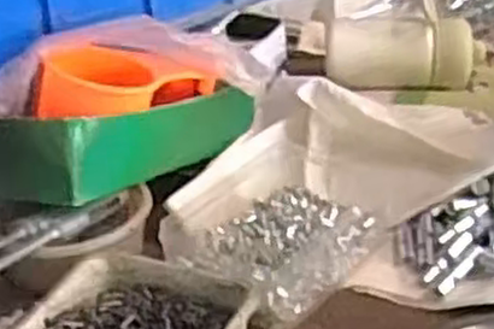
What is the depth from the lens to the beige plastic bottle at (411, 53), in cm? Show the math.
Edges: (325, 57), (478, 57)
Real size across the view ≈ 14.4 cm
Size in pixels = 478 - 325 = 153 px
Focal length ≈ 900 px
Distance from the camera = focal length * real size / size in pixels = 900 * 14.4 / 153 = 84.7 cm
